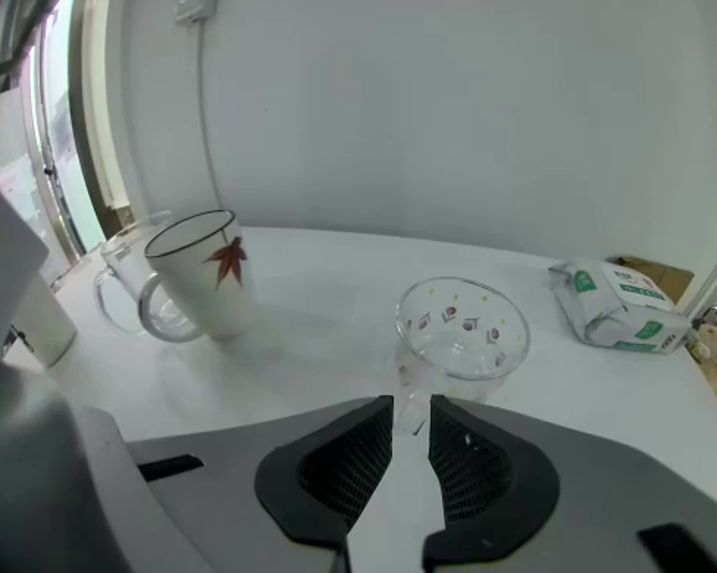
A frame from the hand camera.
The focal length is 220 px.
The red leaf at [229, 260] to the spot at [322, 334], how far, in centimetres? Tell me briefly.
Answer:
I'd say 9.4 cm.
